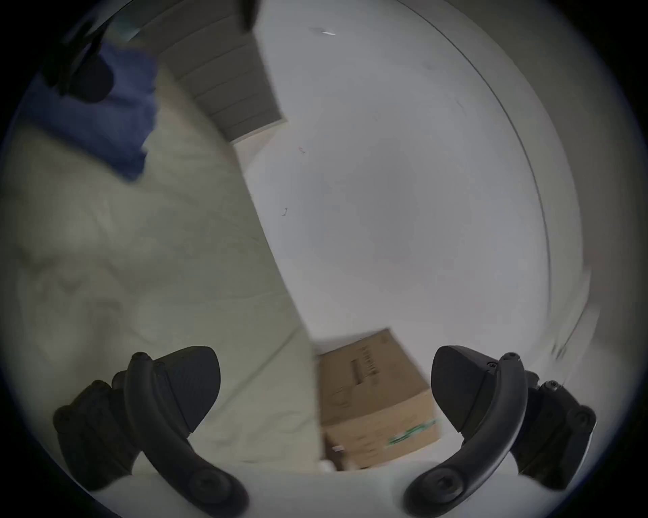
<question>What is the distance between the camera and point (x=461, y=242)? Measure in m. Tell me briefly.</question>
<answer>The distance between the lens and point (x=461, y=242) is 1.064 m.</answer>
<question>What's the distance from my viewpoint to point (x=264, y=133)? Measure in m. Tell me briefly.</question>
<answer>The distance from the camera to point (x=264, y=133) is 1.027 m.</answer>
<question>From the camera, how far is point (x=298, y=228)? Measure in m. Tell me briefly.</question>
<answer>From the lens, point (x=298, y=228) is about 1.090 m away.</answer>
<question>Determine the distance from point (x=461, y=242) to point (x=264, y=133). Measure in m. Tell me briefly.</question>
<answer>As the crow flies, point (x=461, y=242) to point (x=264, y=133) is 1.479 m.</answer>
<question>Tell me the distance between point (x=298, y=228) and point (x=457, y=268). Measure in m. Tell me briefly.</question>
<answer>The vector from point (x=298, y=228) to point (x=457, y=268) has a length of 1.072 m.</answer>
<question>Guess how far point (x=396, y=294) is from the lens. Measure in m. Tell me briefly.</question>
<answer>Seen from the camera, point (x=396, y=294) lies at a depth of 1.120 m.</answer>
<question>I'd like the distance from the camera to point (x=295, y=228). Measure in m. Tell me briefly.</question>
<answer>Point (x=295, y=228) is at a depth of 1.090 m.</answer>
